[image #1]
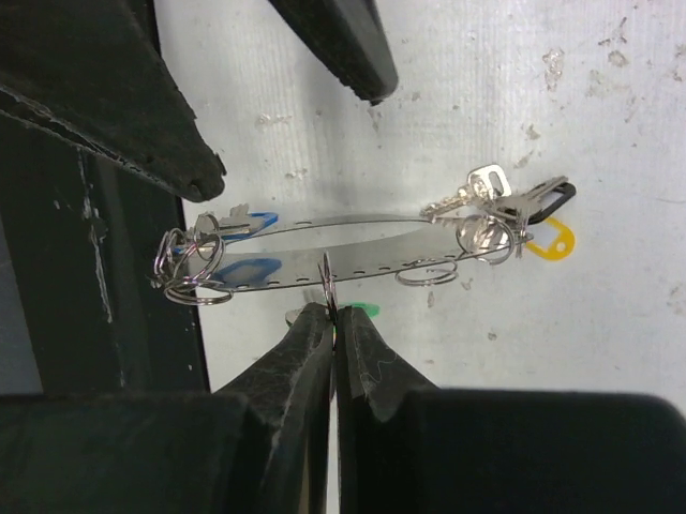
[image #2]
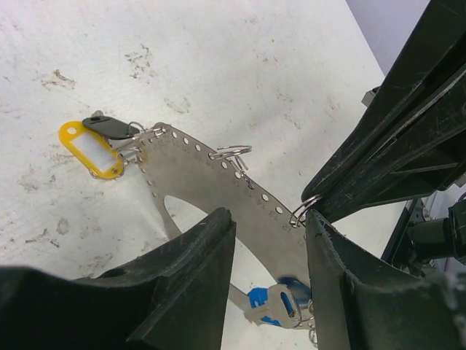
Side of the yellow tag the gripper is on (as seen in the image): right
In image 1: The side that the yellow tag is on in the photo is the right.
